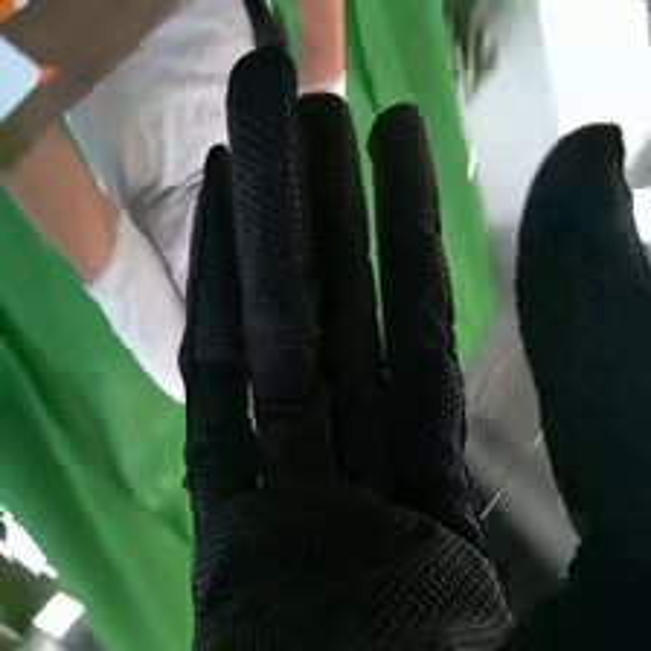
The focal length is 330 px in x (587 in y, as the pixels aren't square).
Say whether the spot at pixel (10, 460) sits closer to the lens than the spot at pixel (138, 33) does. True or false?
false
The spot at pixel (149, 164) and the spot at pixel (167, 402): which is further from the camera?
Looks like the spot at pixel (167, 402).
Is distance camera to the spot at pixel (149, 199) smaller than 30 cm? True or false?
false
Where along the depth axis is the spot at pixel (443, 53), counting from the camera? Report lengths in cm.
Roughly 128.8 cm from the viewpoint.
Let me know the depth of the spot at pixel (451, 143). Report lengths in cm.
Looks like 137.3 cm.
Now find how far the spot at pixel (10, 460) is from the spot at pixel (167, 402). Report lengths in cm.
About 44.2 cm apart.
